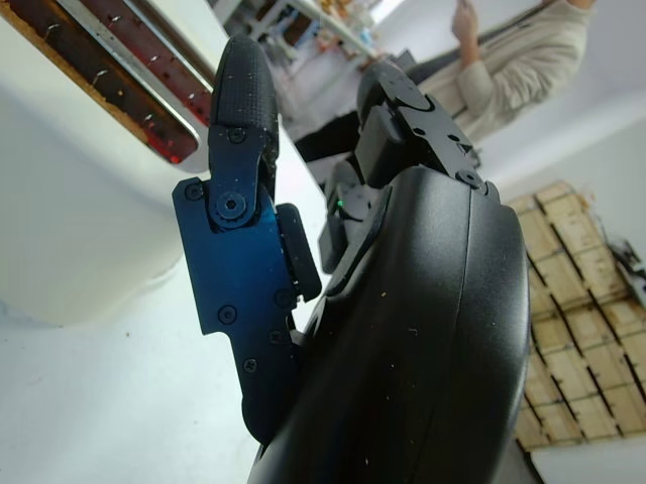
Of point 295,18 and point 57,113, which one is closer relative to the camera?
point 57,113

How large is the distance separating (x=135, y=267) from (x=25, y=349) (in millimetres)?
97

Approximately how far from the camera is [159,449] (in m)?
0.206

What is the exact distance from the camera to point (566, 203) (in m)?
2.563

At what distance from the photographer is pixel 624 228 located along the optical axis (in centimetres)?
249.1

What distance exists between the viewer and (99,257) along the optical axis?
146 mm

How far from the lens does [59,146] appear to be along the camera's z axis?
0.105 meters

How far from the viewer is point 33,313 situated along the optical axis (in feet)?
0.592

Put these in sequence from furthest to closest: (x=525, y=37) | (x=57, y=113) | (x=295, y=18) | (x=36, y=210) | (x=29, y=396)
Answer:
(x=295, y=18)
(x=525, y=37)
(x=29, y=396)
(x=36, y=210)
(x=57, y=113)

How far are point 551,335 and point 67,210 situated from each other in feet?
11.164

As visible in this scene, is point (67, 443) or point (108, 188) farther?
point (67, 443)

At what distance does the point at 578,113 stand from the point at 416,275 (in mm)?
3707

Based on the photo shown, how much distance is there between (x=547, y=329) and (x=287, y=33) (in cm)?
336.4

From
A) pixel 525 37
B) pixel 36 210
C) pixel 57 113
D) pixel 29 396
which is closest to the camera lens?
pixel 57 113

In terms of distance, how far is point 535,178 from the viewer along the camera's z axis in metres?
2.785

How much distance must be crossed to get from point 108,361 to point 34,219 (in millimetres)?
123

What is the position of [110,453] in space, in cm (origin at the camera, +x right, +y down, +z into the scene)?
(-12.5, 13.4, 18.4)

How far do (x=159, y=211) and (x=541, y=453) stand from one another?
3.860 m

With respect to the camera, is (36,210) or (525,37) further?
(525,37)

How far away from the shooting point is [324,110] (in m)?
2.654

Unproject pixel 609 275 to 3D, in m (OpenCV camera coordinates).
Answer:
(2.448, 0.324, 2.447)

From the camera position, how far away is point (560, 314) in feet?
8.505

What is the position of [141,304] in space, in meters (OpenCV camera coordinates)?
(-0.136, 0.054, 0.241)
